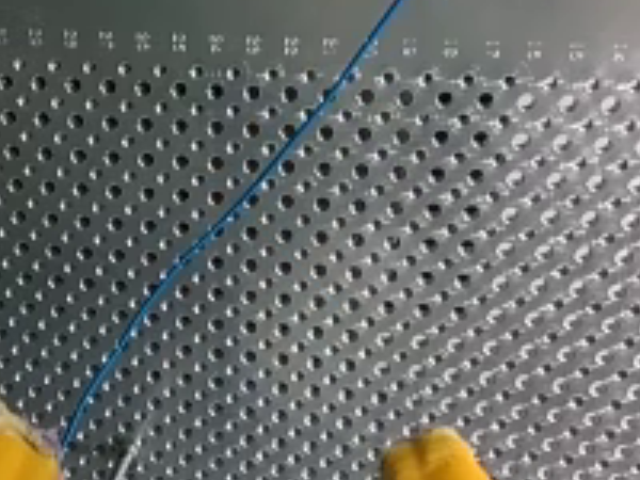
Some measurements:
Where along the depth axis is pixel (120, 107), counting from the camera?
Around 53.0 cm.
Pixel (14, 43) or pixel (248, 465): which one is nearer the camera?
Pretty sure it's pixel (14, 43).
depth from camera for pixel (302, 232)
Roughly 54.7 cm from the viewpoint.
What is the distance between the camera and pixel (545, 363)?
Roughly 56.3 cm.
